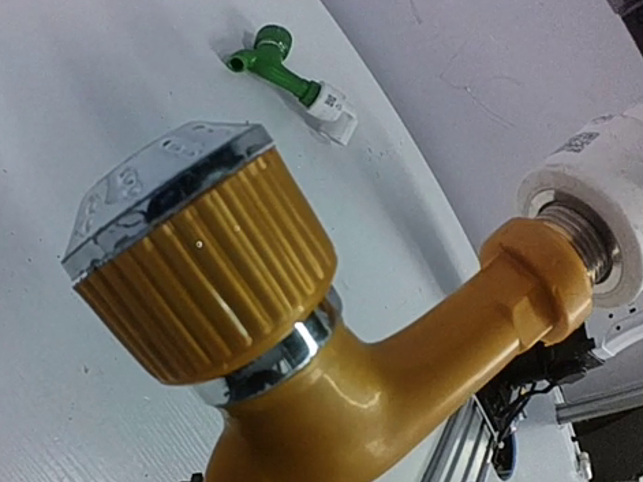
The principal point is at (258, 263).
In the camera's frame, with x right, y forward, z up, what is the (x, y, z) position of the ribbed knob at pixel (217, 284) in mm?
[-5, 59, -3]
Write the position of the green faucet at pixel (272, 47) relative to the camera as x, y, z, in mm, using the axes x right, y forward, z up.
[14, 438, 220]
